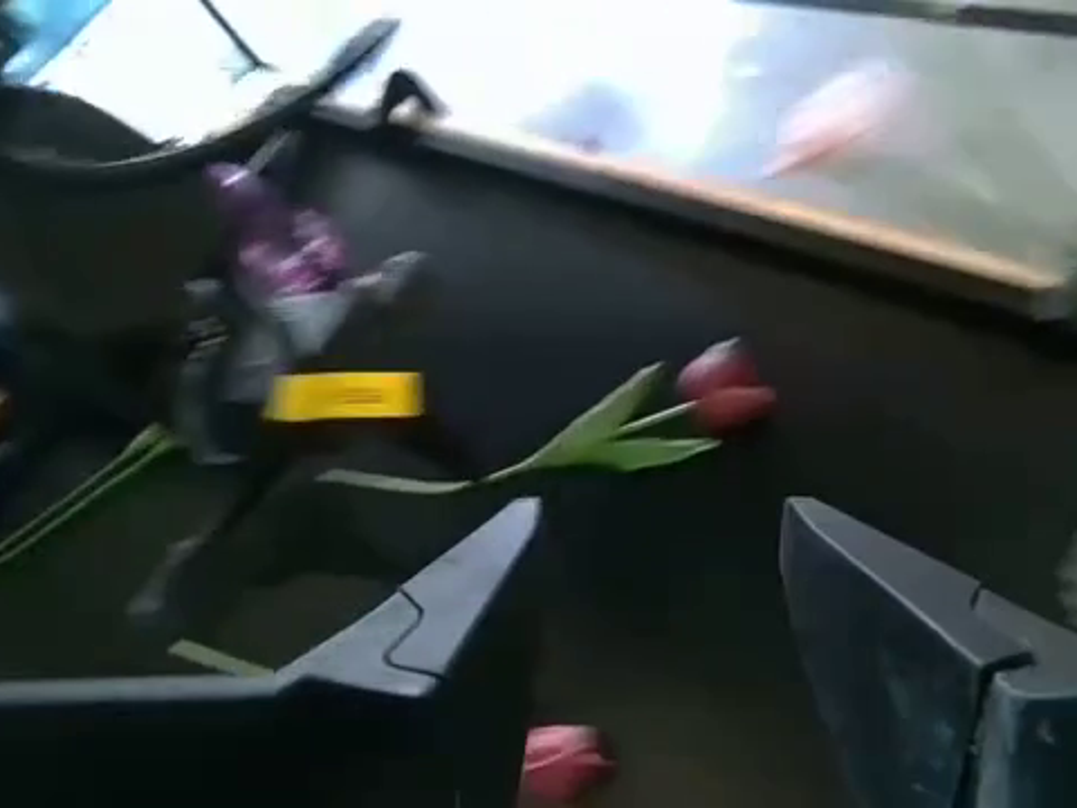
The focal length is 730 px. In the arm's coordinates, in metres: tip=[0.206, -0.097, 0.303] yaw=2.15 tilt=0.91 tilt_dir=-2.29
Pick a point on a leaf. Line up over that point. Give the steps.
Leaf: at (645, 452)
Spot straight below the gripper: (832, 728)
Gap right in the image: about -0.091 m
Gap up in the image: about 0.164 m
Image right, in the arm's axes = (cos(yaw), sin(yaw)) = (cos(2.15), sin(2.15)) = (-0.547, 0.837)
Image up, in the arm's axes = (-sin(yaw), cos(yaw)) = (-0.837, -0.547)
Move = gap right * image right + gap up * image up = -0.091 * (-0.547, 0.837) + 0.164 * (-0.837, -0.547) = (-0.087, -0.166) m
Goal = tip + move = (0.206, -0.097) + (-0.087, -0.166) = (0.119, -0.263) m
Length of the move = sqrt((-0.087)^2 + (-0.166)^2) = 0.187 m
Lined up to begin with (within 0.02 m)? 0.187 >= 0.02, so no
